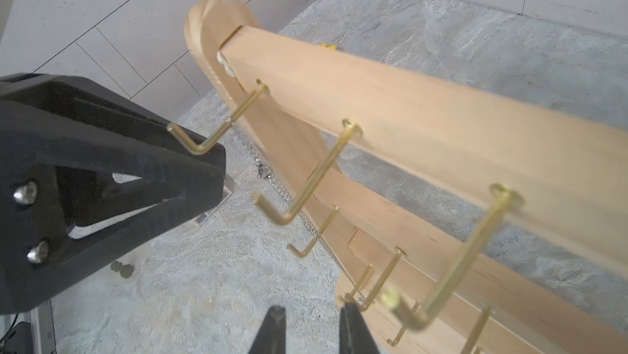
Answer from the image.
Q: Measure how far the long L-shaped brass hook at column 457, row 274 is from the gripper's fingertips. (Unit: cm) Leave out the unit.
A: 4.6
